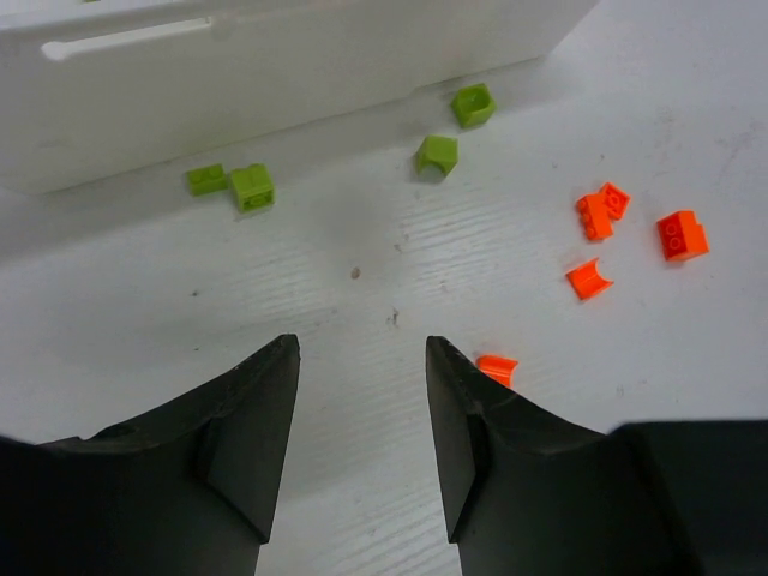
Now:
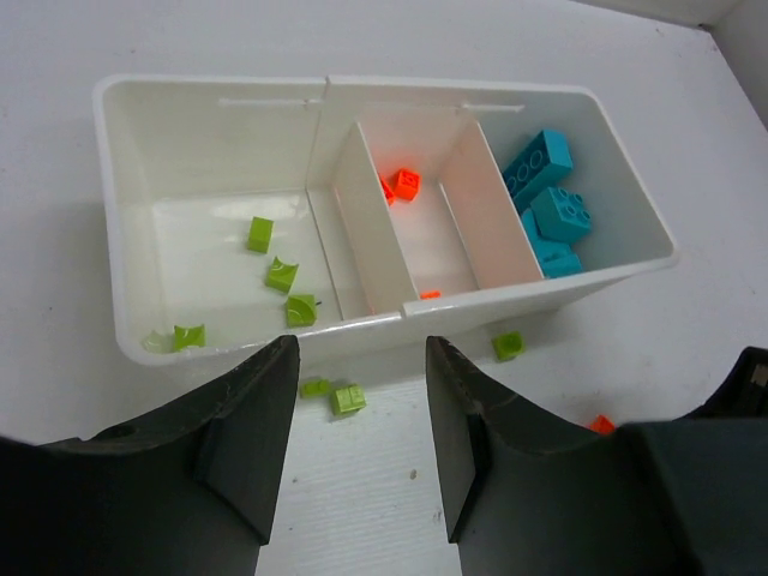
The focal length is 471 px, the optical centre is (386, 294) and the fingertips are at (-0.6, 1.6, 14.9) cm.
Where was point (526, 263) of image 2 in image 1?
out of view
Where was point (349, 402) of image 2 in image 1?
[253, 188]
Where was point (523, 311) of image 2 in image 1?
[491, 62]
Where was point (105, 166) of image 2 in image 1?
out of view
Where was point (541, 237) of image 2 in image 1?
out of view
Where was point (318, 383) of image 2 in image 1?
[208, 168]
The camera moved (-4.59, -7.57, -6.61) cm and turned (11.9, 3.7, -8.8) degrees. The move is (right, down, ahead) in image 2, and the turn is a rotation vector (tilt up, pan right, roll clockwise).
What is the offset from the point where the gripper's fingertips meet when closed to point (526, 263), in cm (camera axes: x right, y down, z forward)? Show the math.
In image 1: out of view, so can't triangulate
Estimated depth ≈ 29.2 cm
Right of the camera = (x − centre x) × depth / focal length = (526 − 386) × 29.2 / 471 = 8.7 cm
Down from the camera = (y − centre y) × depth / focal length = (263 − 294) × 29.2 / 471 = -1.9 cm
Offset = (right, down, depth) − fingertips = (8.7, -1.9, 29.2) − (-0.6, 1.6, 14.9) = (9.3, -3.5, 14.3) cm
Would the fingertips close on that exact spot? no
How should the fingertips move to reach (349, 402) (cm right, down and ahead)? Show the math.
In image 1: (253, 188)
Lens distortion: small
Corrected for the turn = (253, 188) rotated by (-11.9, -3.7, 8.8) degrees = (234, 265)
Shift in y = 265 − 402 = -137 px
Pixels from centre = 265 − 294 = -29 px
Depth = (focal length × move down − pixels from centre × move ahead) / shift = (471 × (-7.57) − (-29) × (-6.61)) / (-137) = (-3565.47 − 191.69) / (-137) = -3757.16 / (-137) = 27.4 cm
Right of the camera = (x − centre x) × depth / focal length = (349 − 386) × 27.4 / 471 = -2.2 cm
Down from the camera = (y − centre y) × depth / focal length = (402 − 294) × 27.4 / 471 = 6.3 cm
Offset = (right, down, depth) − fingertips = (-2.2, 6.3, 27.4) − (-0.6, 1.6, 14.9) = (-1.6, 4.7, 12.5) cm
Would the fingertips close on that exact spot? no
